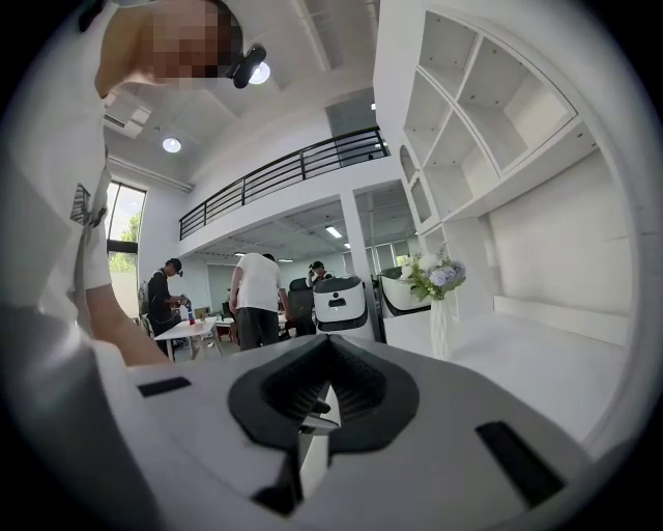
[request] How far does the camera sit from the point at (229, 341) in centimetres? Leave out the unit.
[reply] 318
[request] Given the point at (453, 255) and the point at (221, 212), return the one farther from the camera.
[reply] point at (221, 212)
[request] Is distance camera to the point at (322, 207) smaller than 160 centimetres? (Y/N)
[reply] N
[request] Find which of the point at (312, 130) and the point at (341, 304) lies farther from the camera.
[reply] point at (312, 130)
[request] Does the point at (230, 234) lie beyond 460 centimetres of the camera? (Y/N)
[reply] N
